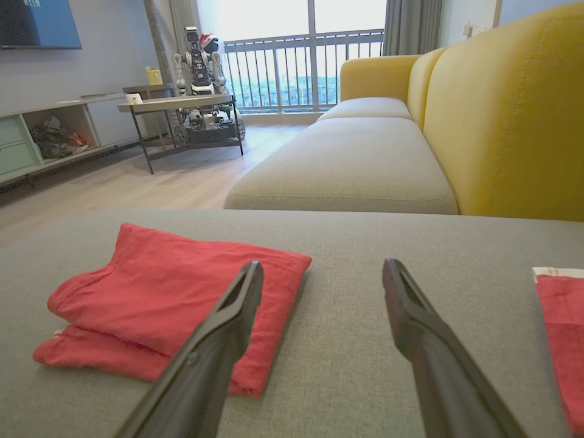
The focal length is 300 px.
* **camera depth of the spot at (180, 75):** 2.960m.
* **the spot at (160, 267)-the spot at (500, 343) closer to camera:** The spot at (500, 343).
* **real distance the spot at (88, 345) to the spot at (5, 176):** 2.302m.
* **measured distance the spot at (180, 75) to the spot at (539, 16):** 3.029m.
